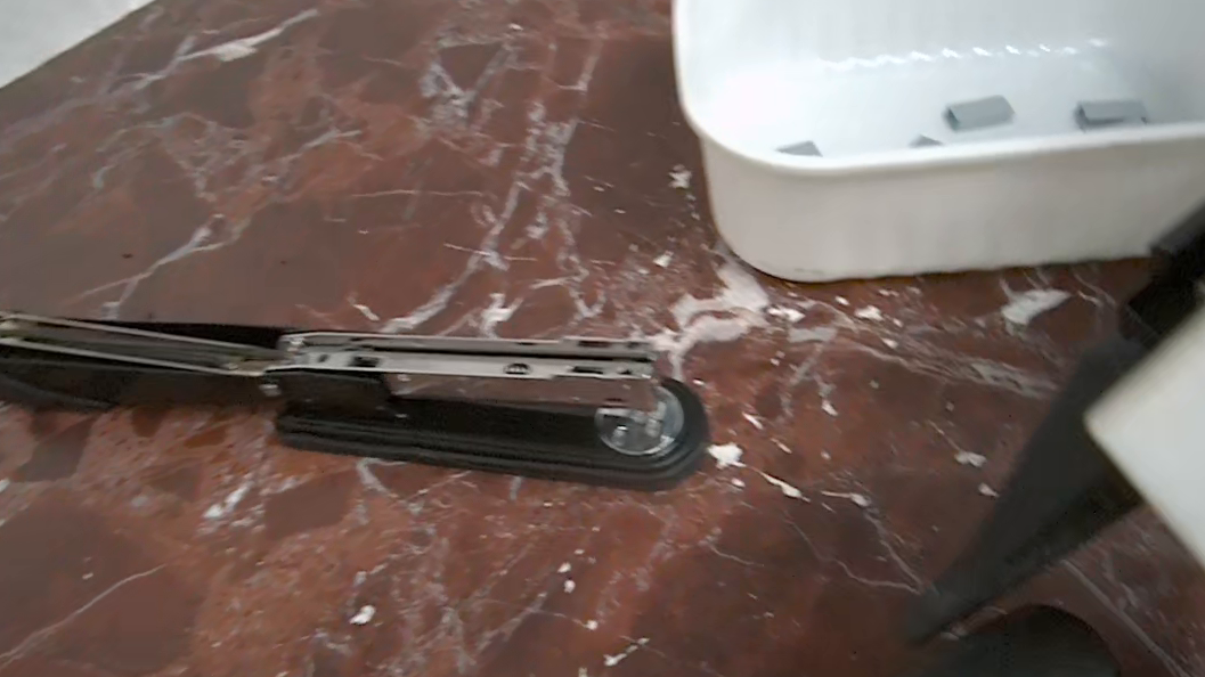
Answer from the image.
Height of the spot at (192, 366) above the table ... 25 millimetres
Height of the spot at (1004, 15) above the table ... 25 millimetres
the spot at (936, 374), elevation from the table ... 0 millimetres
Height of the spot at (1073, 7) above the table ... 28 millimetres
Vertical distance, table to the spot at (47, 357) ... 26 millimetres
